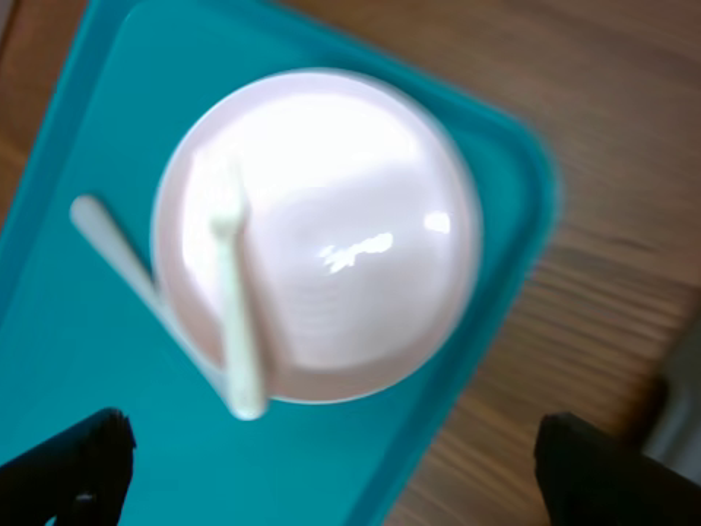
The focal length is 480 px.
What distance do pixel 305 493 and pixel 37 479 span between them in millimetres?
266

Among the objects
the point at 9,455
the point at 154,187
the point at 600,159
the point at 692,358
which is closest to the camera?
the point at 692,358

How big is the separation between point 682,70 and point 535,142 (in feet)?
0.284

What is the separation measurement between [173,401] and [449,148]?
238mm

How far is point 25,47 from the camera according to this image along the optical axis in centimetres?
31.0

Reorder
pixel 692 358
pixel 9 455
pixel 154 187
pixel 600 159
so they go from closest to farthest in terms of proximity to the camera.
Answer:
pixel 692 358 → pixel 600 159 → pixel 154 187 → pixel 9 455

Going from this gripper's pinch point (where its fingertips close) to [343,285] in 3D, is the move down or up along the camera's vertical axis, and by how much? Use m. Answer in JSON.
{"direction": "up", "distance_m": 0.021}

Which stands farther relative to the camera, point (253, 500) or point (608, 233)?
point (253, 500)

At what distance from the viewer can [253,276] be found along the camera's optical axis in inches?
11.32

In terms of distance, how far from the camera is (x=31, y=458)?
0.223ft

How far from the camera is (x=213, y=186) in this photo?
28.4 centimetres

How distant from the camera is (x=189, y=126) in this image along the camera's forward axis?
0.293 m

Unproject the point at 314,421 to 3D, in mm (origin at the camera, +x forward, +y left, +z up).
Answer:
(297, 23, -99)

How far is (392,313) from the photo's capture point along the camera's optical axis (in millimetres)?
276

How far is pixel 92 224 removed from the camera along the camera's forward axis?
30.1cm

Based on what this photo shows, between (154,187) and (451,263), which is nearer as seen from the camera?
(451,263)

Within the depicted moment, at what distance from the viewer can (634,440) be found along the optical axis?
0.885 ft

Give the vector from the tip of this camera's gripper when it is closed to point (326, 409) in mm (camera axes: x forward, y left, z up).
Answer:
(200, 12, -57)

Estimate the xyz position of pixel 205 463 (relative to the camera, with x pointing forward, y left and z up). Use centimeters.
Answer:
(31.3, 9.7, -13.4)

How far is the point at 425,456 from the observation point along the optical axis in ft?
0.951

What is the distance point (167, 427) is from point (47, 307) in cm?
11.9

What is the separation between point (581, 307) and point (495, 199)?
0.254 ft

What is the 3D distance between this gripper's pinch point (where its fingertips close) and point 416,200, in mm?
188

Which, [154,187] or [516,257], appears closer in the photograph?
[516,257]

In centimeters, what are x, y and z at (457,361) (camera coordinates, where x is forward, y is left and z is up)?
(26.9, -6.0, -5.5)

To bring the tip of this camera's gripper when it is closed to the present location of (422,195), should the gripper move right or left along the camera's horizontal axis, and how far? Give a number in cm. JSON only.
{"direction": "right", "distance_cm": 4.3}

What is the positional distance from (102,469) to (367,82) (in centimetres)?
22.4
